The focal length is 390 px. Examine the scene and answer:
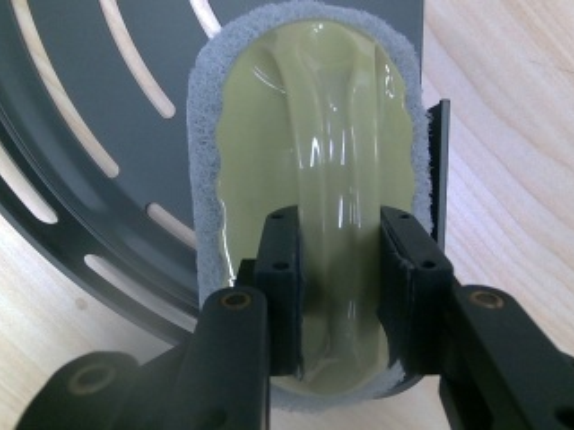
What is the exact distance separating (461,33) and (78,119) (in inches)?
7.42

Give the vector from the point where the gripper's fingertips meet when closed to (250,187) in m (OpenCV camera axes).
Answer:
(-0.024, -0.015, 0.007)

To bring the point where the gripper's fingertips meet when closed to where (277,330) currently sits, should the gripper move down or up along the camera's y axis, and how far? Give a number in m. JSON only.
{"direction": "down", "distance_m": 0.017}

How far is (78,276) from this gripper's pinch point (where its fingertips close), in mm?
112

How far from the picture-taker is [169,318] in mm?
201

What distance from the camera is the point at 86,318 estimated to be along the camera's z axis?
205 millimetres

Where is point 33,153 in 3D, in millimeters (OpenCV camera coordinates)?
(-124, -30, 194)

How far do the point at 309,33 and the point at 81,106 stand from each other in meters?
0.142

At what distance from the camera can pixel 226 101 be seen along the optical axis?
4.48 inches

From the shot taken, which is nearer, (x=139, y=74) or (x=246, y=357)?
(x=246, y=357)

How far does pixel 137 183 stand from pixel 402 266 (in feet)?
0.505

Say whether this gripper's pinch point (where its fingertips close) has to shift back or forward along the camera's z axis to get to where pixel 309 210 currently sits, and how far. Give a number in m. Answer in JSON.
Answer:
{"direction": "back", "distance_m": 0.018}

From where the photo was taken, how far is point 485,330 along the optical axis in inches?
2.42

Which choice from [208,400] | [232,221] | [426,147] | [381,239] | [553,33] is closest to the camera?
[208,400]

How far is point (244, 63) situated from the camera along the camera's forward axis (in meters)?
0.107

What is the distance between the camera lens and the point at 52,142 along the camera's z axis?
0.637ft

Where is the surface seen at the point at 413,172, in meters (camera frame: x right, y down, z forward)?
(0.047, -0.016, 0.144)

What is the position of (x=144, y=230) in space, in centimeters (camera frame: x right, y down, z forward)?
(-7.1, 0.8, 19.7)

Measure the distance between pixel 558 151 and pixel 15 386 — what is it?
30.3 centimetres

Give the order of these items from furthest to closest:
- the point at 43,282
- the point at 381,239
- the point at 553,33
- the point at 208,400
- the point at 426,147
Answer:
1. the point at 43,282
2. the point at 553,33
3. the point at 426,147
4. the point at 381,239
5. the point at 208,400

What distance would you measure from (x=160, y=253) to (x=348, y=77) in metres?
0.140

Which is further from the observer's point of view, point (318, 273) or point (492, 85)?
point (492, 85)

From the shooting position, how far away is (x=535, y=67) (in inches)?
7.00

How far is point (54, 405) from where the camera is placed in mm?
53

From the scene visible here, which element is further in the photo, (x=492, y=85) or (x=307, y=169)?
(x=492, y=85)

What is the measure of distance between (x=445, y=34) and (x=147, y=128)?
148 mm

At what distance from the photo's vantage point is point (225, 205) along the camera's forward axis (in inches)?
5.02
